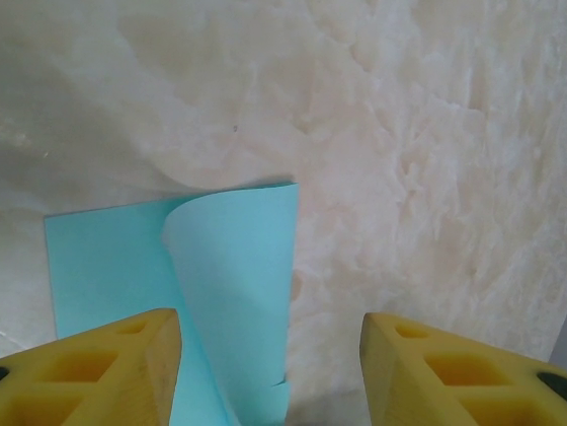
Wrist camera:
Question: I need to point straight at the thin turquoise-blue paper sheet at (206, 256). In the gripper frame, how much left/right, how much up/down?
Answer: Go 25 mm to the left and 20 mm down.

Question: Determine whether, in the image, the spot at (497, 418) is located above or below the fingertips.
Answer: The spot at (497, 418) appears below the fingertips in the image.

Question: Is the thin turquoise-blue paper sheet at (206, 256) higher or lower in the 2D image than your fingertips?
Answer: In the 2D image, the thin turquoise-blue paper sheet at (206, 256) appears higher than the fingertips.

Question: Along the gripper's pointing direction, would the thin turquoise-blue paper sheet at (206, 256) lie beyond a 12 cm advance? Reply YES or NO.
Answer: NO

